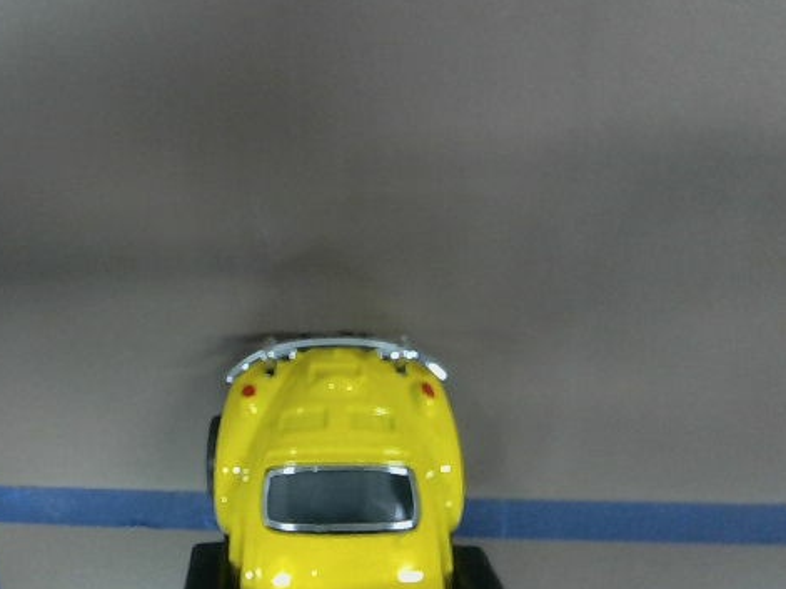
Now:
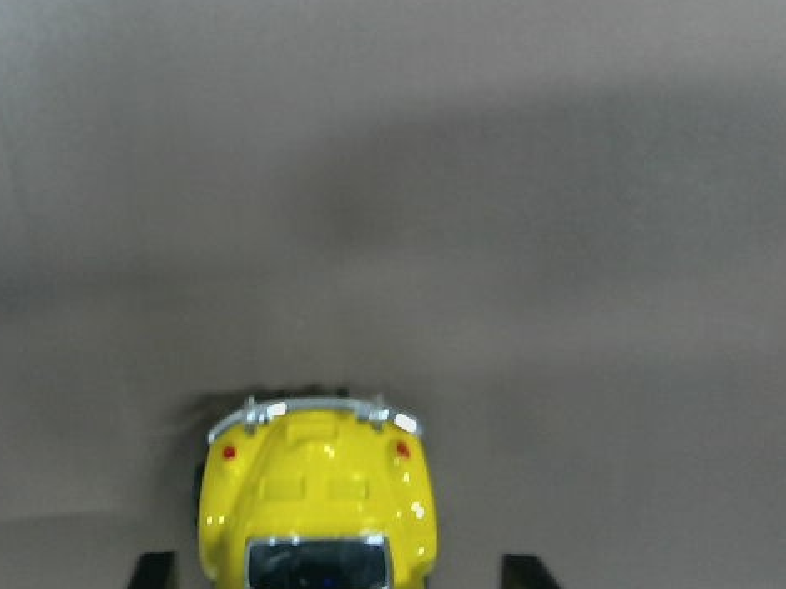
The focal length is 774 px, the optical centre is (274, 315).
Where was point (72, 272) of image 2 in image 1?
out of view
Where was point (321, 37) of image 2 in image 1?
out of view
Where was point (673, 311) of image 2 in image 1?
out of view
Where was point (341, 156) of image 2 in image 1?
out of view
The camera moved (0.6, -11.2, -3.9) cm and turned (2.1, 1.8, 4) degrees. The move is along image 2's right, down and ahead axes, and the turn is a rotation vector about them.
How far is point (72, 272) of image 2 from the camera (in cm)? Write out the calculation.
In image 1: out of view, so can't triangulate
Depth ~ 15.7 cm
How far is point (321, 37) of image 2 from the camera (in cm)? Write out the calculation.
In image 1: out of view, so can't triangulate
Depth ~ 14.0 cm
